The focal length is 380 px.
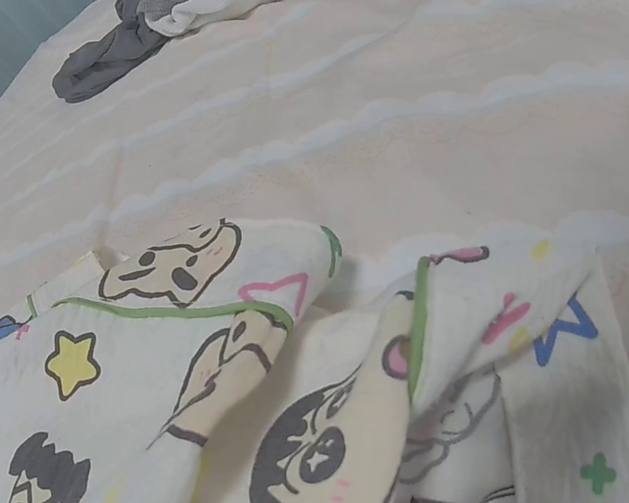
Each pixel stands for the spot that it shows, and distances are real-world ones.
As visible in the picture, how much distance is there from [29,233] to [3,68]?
172.4 centimetres

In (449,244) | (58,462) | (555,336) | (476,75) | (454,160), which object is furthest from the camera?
(476,75)

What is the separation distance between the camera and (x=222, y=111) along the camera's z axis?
0.739ft

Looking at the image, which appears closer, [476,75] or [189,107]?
[476,75]

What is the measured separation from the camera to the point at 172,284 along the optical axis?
0.108m

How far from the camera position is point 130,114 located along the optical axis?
28.2 cm

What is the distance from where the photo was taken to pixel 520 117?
149mm

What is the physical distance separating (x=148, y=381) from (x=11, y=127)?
621mm

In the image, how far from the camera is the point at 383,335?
73mm

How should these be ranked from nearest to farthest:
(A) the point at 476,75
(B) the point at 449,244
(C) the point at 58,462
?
(C) the point at 58,462 < (B) the point at 449,244 < (A) the point at 476,75

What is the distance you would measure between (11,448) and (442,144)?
188 mm

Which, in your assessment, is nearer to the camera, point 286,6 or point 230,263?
point 230,263

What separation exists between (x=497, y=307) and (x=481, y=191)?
2.69 inches

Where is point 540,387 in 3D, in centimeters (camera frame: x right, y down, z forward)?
(6.0, 3.2, 9.1)

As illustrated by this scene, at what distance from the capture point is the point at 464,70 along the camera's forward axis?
17.6 cm

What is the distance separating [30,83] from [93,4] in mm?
549

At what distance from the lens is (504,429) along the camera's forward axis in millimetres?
88

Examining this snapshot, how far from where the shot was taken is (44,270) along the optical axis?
0.654ft

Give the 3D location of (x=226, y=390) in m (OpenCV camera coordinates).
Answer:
(-0.017, 0.027, 0.070)

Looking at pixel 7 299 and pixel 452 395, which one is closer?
pixel 452 395

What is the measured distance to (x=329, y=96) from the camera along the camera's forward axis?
0.641 ft

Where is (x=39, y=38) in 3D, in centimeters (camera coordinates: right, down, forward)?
(-104.5, -94.1, 124.0)
